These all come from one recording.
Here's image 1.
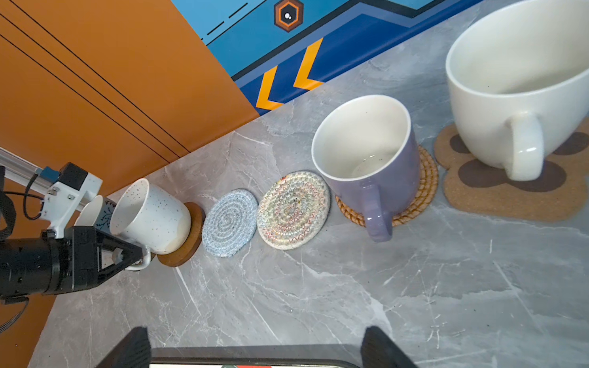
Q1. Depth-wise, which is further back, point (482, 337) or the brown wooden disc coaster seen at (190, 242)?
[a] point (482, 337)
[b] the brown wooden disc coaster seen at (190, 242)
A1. b

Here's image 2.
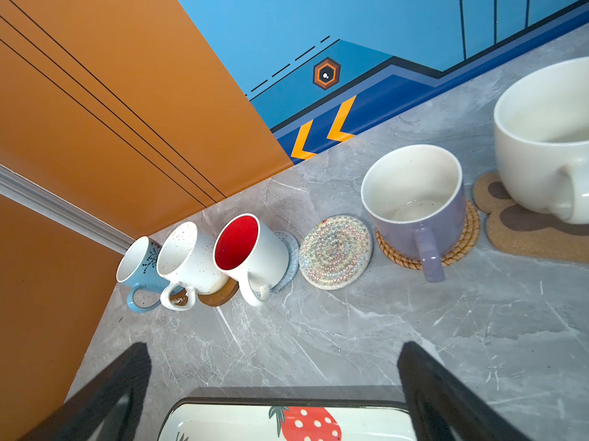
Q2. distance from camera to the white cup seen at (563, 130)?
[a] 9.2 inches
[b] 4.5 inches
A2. a

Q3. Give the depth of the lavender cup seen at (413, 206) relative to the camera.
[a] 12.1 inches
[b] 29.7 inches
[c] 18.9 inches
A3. a

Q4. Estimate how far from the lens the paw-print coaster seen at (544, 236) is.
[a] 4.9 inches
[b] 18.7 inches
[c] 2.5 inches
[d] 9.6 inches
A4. d

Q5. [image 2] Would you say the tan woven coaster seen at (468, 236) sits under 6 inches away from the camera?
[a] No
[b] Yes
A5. a

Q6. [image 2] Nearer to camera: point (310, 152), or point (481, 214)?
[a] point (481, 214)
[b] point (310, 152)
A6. a

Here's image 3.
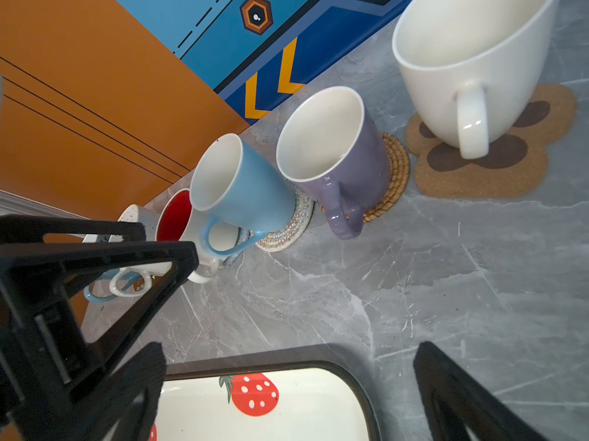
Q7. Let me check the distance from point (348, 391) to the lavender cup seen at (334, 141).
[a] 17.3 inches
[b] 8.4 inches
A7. b

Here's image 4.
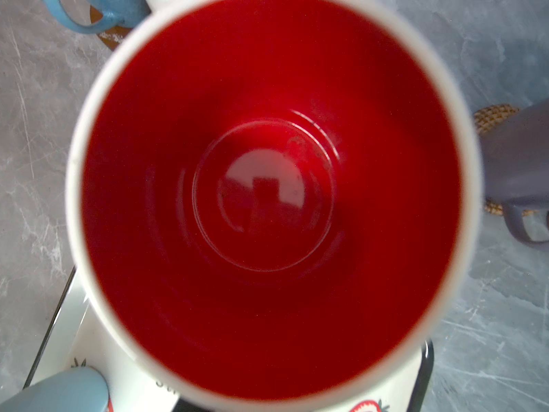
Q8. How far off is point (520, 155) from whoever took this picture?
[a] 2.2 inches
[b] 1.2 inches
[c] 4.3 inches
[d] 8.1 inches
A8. d

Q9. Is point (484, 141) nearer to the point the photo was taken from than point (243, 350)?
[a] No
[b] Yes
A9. a

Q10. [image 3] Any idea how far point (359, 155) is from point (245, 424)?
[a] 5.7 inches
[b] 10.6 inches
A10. b

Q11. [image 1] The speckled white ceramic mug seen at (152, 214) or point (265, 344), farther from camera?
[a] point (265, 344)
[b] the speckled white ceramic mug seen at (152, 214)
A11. b

